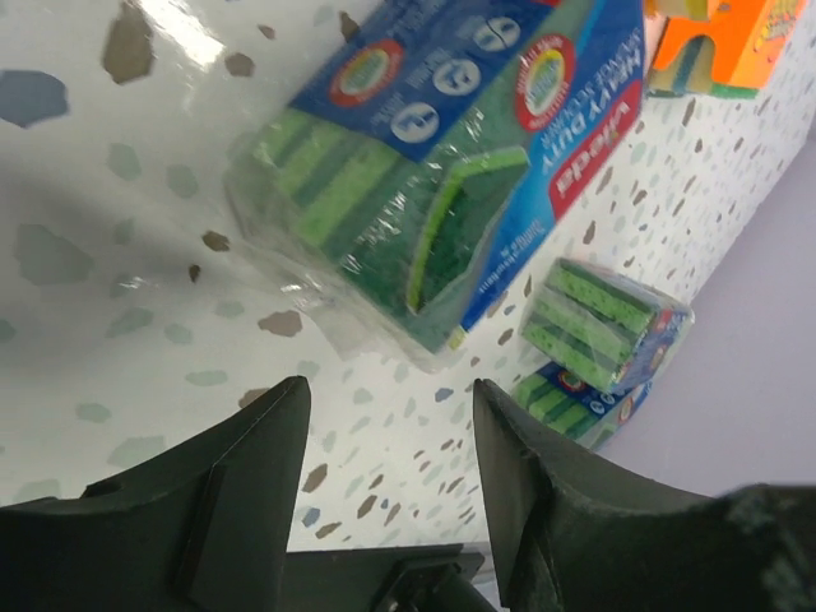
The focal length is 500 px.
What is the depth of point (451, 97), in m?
0.123
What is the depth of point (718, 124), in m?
0.431
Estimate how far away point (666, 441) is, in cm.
68.6
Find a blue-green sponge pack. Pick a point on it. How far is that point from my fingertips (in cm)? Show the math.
Where the fingertips would meet: pixel (388, 392), depth ≈ 14.8 cm
Blue-green sponge pack: pixel (446, 167), depth ≈ 12.4 cm
Forward = object depth - fingertip depth = 12.4 - 14.8 = -2.4 cm
Right of the fingertips ≈ 1.6 cm
Down from the fingertips ≈ -6.0 cm
Distance = sqrt(forward^2 + right^2 + down^2) = sqrt((-2.4)^2 + 1.6^2 + (-6.0)^2) = 6.7 cm
